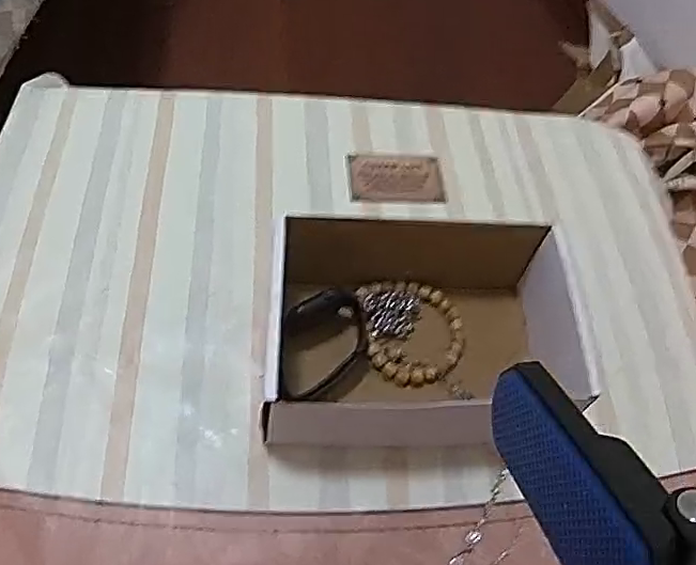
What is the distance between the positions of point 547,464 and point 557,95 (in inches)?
53.11

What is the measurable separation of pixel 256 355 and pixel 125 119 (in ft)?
0.784

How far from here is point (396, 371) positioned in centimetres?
40.9

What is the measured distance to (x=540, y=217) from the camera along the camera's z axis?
1.660ft

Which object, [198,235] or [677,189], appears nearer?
[198,235]

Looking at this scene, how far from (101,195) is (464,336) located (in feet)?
0.925

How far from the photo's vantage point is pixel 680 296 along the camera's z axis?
480 mm

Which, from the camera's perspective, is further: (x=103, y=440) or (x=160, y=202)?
(x=160, y=202)

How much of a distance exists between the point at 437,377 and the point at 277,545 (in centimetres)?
14.3

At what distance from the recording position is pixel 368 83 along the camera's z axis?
1.250 metres

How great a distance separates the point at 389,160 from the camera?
1.695 feet

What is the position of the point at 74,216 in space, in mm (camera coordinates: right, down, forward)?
(-199, -46, 448)

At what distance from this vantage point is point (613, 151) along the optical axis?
562 millimetres

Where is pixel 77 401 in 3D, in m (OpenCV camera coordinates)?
(-0.162, 0.077, 0.375)

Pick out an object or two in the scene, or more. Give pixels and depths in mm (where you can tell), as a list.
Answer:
- loose silver chain (483, 546)
- black band (323, 345)
- open cardboard box (376, 423): 347 mm
- wooden bead bracelet (430, 356)

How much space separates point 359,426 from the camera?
1.152 feet

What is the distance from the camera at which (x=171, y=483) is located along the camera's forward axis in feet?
1.175

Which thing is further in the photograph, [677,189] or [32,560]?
[677,189]
